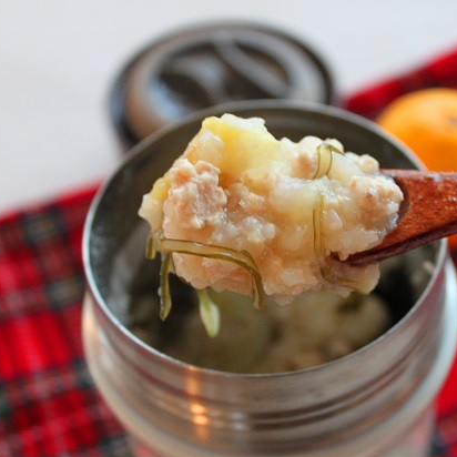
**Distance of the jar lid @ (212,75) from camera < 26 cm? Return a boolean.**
False

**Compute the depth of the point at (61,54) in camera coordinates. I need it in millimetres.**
Approx. 554 mm

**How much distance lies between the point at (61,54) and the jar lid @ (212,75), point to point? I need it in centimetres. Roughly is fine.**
Approx. 11 cm

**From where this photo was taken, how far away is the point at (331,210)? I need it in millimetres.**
Approx. 299 mm

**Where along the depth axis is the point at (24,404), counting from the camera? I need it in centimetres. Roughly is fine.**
Approx. 42 cm

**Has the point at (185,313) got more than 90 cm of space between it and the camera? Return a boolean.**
False

